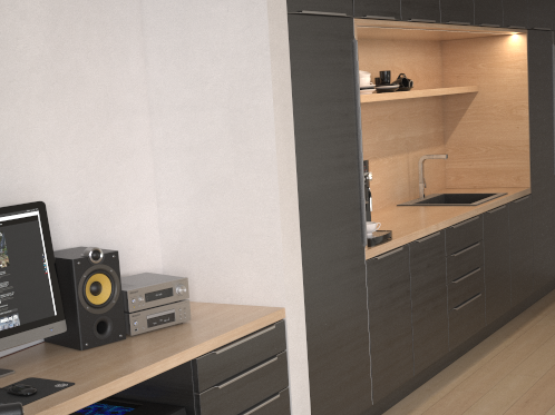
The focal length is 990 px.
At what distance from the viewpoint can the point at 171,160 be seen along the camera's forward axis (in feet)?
13.5

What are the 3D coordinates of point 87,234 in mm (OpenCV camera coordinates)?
(-734, 103, 3791)

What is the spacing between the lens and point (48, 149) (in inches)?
142

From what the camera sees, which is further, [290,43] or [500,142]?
[500,142]

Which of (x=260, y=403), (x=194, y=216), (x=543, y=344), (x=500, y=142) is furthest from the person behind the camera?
(x=500, y=142)

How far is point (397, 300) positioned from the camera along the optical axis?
487 centimetres

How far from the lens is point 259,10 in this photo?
3807 millimetres

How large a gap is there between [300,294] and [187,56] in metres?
1.06

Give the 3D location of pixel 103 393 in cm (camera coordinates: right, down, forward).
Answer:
(-53, 57, 296)

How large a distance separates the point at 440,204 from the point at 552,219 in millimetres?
1101

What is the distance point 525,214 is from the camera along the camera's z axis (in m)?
6.69

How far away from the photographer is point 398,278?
16.0ft

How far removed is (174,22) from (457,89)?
296cm

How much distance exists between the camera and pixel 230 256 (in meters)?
4.02

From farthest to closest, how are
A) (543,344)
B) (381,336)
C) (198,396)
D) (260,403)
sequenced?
(543,344), (381,336), (260,403), (198,396)

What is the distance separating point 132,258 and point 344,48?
51.5 inches

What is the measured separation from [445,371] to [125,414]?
8.54 feet

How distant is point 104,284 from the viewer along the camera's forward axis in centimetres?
348

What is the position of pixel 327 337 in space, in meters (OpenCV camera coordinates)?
(0.21, 0.56, 4.23)

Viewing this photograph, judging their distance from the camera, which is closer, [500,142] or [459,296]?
[459,296]

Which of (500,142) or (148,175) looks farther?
(500,142)

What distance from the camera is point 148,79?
4.11 meters

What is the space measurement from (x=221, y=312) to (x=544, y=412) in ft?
5.92
